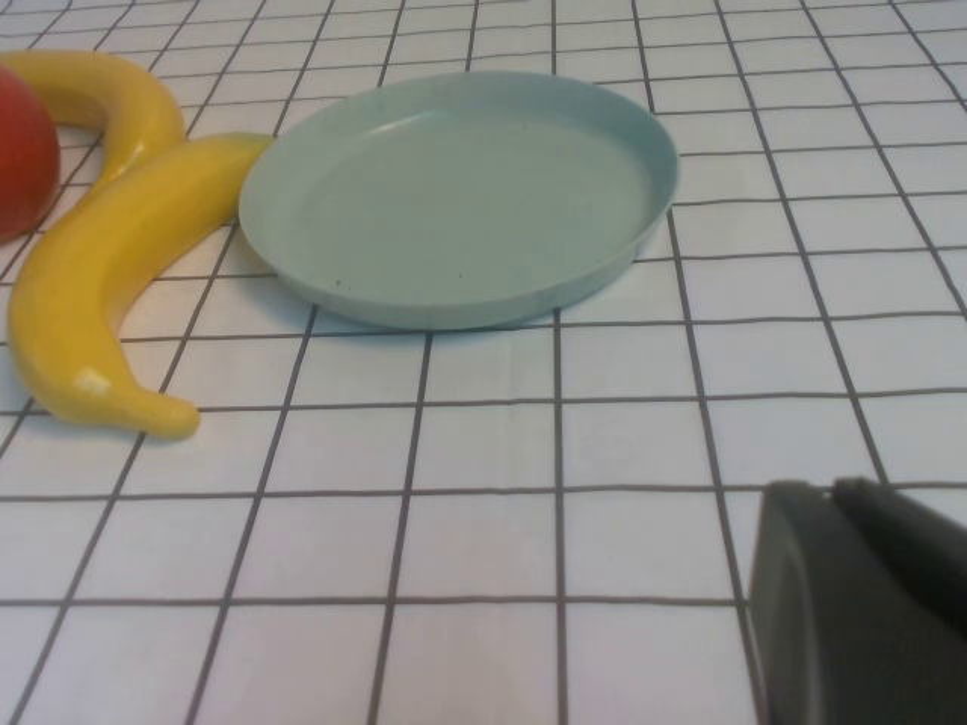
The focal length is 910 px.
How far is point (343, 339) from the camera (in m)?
0.347
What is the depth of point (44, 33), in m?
0.594
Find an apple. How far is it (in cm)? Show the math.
Pixel: (27, 132)
Edges: (30, 86), (30, 230)
Span in pixels = 230 − 86 = 144 px
Actual span ≈ 6.4 cm
Depth = focal length × actual span ÷ span in pixels = 910 × 6.4 ÷ 144 = 40.4 cm
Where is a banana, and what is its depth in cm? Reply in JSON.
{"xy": [88, 268], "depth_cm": 33.3}
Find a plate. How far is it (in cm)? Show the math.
Pixel: (461, 200)
Edges: (240, 200), (671, 200)
Span in pixels = 671 − 240 = 431 px
Actual span ≈ 17.9 cm
Depth = focal length × actual span ÷ span in pixels = 910 × 17.9 ÷ 431 = 37.8 cm
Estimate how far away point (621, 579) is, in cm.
26.1
